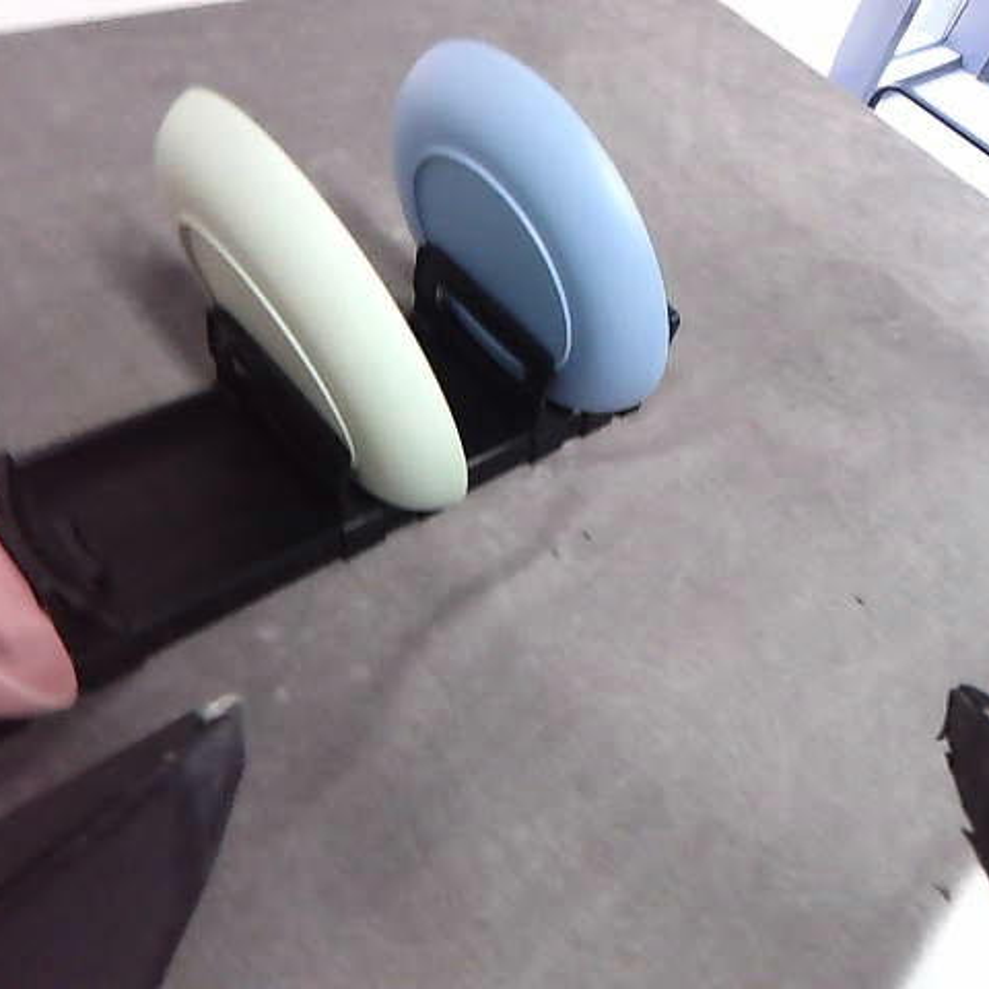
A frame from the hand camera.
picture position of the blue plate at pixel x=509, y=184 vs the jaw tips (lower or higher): higher
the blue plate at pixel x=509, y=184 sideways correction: left by 4 centimetres
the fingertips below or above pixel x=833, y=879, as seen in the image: above
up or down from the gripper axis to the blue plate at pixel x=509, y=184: up
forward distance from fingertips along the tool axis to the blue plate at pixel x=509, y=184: 32 centimetres
